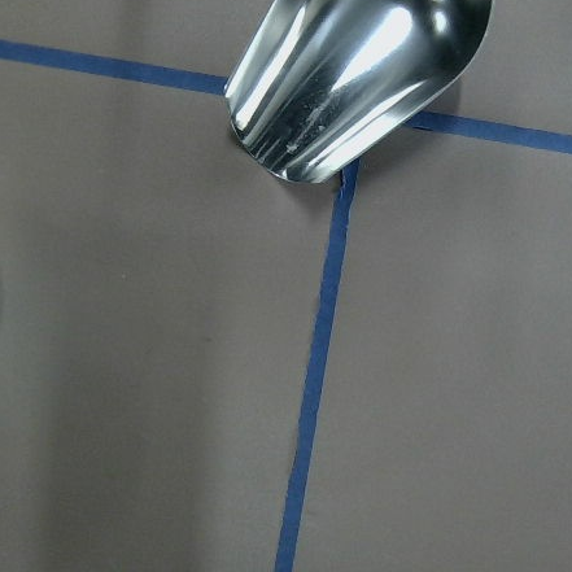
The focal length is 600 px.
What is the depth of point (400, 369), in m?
0.334
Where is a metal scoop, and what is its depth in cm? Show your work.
Position in the image: (367, 33)
Opposite edges: (273, 1), (436, 95)
Size in the image = sqrt((436 - 273)^2 + (95 - 1)^2) = 188 px
True size ≈ 9.2 cm
Distance = focal length * true size / size in the image = 600 * 9.2 / 188 = 29.4 cm
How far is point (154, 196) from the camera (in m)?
0.327
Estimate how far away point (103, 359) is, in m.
0.331
